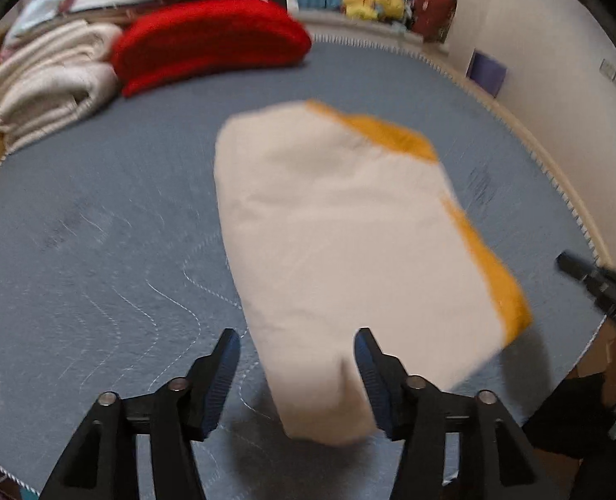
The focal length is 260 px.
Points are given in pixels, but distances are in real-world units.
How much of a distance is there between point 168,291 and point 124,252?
0.327 ft

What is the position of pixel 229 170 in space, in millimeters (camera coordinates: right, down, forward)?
(-88, -91, 272)

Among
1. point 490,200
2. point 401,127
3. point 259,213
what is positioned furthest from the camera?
point 401,127

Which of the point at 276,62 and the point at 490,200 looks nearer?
the point at 490,200

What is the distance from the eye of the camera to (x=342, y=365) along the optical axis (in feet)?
0.581

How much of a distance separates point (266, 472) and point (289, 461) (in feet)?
0.088

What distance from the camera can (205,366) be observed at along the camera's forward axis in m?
0.081

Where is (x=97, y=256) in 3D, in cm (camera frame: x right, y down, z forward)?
(-29.9, 0.4, 27.6)

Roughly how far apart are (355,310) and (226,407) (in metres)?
0.162

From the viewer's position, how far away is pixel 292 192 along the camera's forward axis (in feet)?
0.863

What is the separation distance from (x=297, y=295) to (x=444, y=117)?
28.26 inches

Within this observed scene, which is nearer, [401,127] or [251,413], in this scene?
[251,413]

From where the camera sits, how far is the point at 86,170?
1.194 ft

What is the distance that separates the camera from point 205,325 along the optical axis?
0.255m

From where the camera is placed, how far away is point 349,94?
1.912 ft

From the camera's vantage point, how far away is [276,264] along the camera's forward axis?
21.9 centimetres

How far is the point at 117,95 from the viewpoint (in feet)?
1.798
